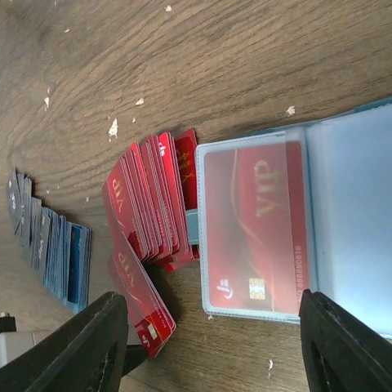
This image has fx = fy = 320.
What's the distance between the surface at 254,89 and the card holder near 389,204? Measure in mm. A rough figure will do. Don't use digits. -> One hundred three millimetres.
Need the closer of the card holder near 389,204 and the surface at 358,378 to the camera. -> The surface at 358,378.
Judging by depth only, is the surface at 221,219 nearer to the viewer than the surface at 314,343? -> No.
How much is the distance from the surface at 221,219 to the surface at 335,260? Measure in mm. A rough figure will do. Don't use digits. -> Sixty-one millimetres.
